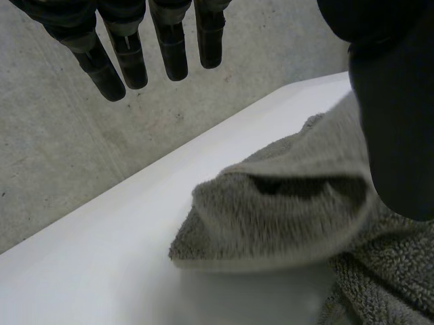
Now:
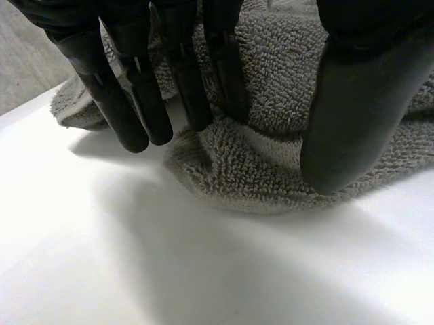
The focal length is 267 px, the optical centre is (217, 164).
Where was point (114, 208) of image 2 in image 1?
out of view
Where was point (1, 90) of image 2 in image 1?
[83, 183]
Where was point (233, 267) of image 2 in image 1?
out of view
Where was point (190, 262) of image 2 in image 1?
out of view
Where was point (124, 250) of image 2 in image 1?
out of view
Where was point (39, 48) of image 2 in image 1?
[119, 145]
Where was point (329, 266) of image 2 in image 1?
out of view
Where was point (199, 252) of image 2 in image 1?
out of view
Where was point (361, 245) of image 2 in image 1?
out of view
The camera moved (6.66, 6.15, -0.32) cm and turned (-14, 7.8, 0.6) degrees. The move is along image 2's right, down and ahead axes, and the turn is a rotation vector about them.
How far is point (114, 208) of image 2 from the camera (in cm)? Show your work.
In image 1: out of view, so can't triangulate
Depth by eye ≈ 16.5 cm
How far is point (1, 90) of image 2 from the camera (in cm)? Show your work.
In image 1: (83, 183)
Lens distortion: small
With the camera's turn undone = (83, 183) rotated by (14, -7.8, -0.6) degrees = (32, 118)
Parallax in x = 32 − 1 = 31 px
Pixels from centre = 32 − 217 = -185 px
Depth = (focal length × move right − pixels from centre × move ahead) ÷ parallax = (267 × 6.66 − (-185) × (-0.32)) ÷ 31 = (1778.22 − 59.2) ÷ 31 = 1719.02 ÷ 31 = 55.5 cm
